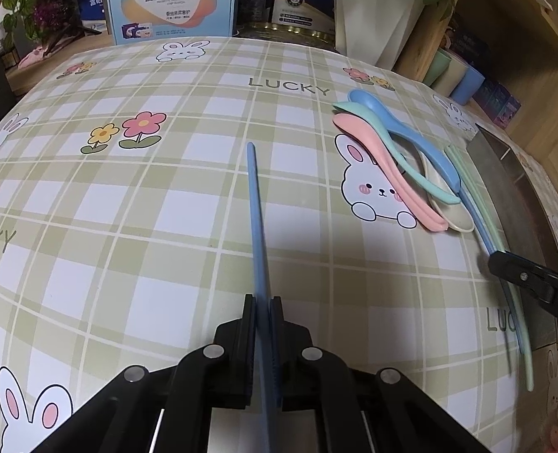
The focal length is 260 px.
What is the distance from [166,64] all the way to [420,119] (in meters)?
0.338

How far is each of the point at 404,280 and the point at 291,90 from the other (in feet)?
0.720

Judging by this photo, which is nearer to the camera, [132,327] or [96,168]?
[132,327]

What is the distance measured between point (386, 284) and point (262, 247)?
8.0cm

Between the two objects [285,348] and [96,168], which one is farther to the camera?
[96,168]

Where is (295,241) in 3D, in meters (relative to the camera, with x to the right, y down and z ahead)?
(0.010, 0.009, 0.153)

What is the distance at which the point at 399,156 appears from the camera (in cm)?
18.9

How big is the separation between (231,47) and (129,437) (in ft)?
1.377

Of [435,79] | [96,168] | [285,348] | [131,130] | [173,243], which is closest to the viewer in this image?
[285,348]

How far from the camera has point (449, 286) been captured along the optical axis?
0.507ft

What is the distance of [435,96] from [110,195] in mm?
502

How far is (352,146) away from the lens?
213mm

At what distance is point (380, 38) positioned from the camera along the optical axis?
333 mm

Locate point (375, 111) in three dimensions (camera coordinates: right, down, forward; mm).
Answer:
(100, -117, 230)

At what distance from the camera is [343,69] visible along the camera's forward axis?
319mm

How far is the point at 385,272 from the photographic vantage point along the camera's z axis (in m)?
0.152

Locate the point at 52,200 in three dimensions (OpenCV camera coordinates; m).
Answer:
(-0.170, -0.022, 0.137)

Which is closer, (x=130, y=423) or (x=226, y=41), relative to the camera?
(x=130, y=423)

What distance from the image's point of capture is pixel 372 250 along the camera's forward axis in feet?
0.522

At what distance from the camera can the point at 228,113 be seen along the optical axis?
212 mm

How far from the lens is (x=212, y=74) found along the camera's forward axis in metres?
0.252

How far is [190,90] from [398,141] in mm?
219

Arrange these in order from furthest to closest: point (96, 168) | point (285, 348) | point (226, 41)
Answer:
point (226, 41) → point (96, 168) → point (285, 348)
